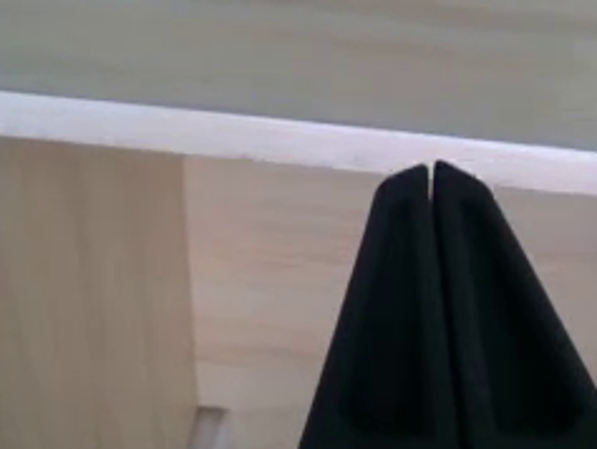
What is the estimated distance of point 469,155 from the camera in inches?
10.74

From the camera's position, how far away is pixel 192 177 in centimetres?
80.4

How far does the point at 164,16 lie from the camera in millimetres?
333

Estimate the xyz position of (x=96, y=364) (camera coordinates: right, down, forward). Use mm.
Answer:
(-145, 101, 599)

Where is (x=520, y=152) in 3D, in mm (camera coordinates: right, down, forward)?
(74, -24, 269)

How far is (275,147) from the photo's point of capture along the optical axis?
273mm

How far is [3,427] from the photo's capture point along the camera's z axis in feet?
1.498

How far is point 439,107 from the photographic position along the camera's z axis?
0.936 feet

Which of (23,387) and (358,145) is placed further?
(23,387)

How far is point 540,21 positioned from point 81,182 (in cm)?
31.3

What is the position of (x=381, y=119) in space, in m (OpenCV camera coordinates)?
(0.028, -0.035, 0.277)

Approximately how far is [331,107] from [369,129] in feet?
0.057

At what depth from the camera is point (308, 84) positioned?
0.961 ft

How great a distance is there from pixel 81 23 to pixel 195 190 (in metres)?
0.488

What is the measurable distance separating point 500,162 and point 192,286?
2.101ft

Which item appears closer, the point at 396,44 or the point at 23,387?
the point at 396,44

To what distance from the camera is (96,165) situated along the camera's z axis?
0.564 m

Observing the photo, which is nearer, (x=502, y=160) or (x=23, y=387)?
(x=502, y=160)

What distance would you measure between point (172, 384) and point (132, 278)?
0.663 feet

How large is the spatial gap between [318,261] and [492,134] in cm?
58.0

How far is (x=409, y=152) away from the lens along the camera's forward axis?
0.273 meters
